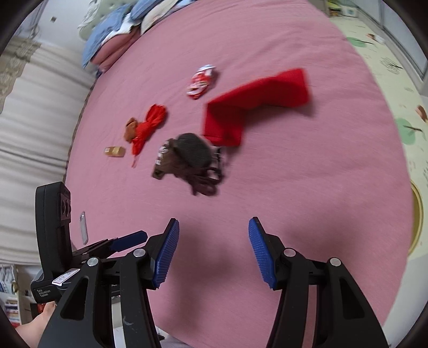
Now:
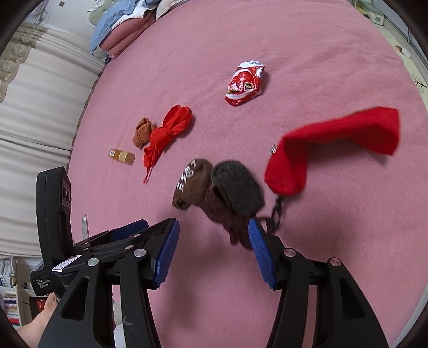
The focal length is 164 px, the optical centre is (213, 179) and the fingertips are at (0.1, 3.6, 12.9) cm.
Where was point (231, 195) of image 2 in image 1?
[186, 153]
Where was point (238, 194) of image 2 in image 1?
[191, 152]
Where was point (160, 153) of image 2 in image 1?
[144, 142]
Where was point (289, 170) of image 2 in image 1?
[215, 125]
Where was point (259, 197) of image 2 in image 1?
[208, 155]
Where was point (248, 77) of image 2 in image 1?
[202, 77]
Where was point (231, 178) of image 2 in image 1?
[186, 142]
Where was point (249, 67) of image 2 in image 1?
[204, 69]
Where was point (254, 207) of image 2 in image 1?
[205, 161]
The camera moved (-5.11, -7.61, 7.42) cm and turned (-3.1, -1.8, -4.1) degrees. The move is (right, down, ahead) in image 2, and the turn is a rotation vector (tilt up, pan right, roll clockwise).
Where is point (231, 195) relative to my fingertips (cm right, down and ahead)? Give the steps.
Match in image 1: (186, 153)
Lens distortion: small
With the camera's turn undone = (186, 153) rotated by (3.1, 1.8, 4.1) degrees = (193, 142)
Shift in y = 142 - 195 = -53 px
Pixels from centre = 142 - 179 = -37 px
Depth = (focal length * move down - pixels from centre * move ahead) / shift = (164 * (-7.61) - (-37) * 7.42) / (-53) = (-1248.04 - (-274.54)) / (-53) = -973.5 / (-53) = 18.4 cm
Right of the camera = (x - centre x) * depth / focal length = (231 - 213) * 18.4 / 164 = 2.0 cm
Down from the camera = (y - centre y) * depth / focal length = (195 - 179) * 18.4 / 164 = 1.8 cm
From the fingertips = (right, down, depth) - fingertips = (2.0, 1.8, 18.4) - (0.1, 3.6, 12.9) = (1.9, -1.8, 5.5) cm
Between the fingers? no
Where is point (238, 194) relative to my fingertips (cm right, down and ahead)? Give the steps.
Match in image 1: (191, 152)
Lens distortion: small
With the camera's turn undone = (191, 152) rotated by (3.1, 1.8, 4.1) degrees = (198, 142)
Shift in y = 142 - 194 = -52 px
Pixels from centre = 142 - 179 = -37 px
Depth = (focal length * move down - pixels from centre * move ahead) / shift = (164 * (-7.61) - (-37) * 7.42) / (-52) = (-1248.04 - (-274.54)) / (-52) = -973.5 / (-52) = 18.7 cm
Right of the camera = (x - centre x) * depth / focal length = (238 - 213) * 18.7 / 164 = 2.9 cm
Down from the camera = (y - centre y) * depth / focal length = (194 - 179) * 18.7 / 164 = 1.7 cm
From the fingertips = (right, down, depth) - fingertips = (2.9, 1.7, 18.7) - (0.1, 3.6, 12.9) = (2.8, -1.9, 5.8) cm
Between the fingers? no
